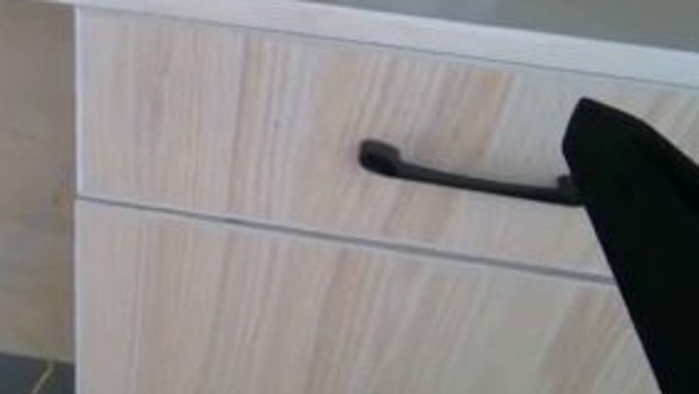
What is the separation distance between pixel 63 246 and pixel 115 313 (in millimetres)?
659

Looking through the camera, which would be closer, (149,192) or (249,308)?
(149,192)

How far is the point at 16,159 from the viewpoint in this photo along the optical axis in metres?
1.085

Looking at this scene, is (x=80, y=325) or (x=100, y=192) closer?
(x=100, y=192)

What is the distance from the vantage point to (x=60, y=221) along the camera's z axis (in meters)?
1.142

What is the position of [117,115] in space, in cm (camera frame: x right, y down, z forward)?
(-13.4, -4.7, 46.2)

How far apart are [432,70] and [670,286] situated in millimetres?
344

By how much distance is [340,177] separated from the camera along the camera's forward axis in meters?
0.490

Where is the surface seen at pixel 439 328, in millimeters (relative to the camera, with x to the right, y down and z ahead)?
(57, 88, 568)

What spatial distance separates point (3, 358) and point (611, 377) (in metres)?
1.048

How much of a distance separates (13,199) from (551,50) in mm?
913

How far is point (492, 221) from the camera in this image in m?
0.510

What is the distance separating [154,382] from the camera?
61.2 cm

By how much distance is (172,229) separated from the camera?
1.693ft

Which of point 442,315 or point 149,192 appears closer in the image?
point 149,192

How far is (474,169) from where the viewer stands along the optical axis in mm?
486

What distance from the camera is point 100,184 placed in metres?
0.494

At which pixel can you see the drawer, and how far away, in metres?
[472, 162], 0.483 metres
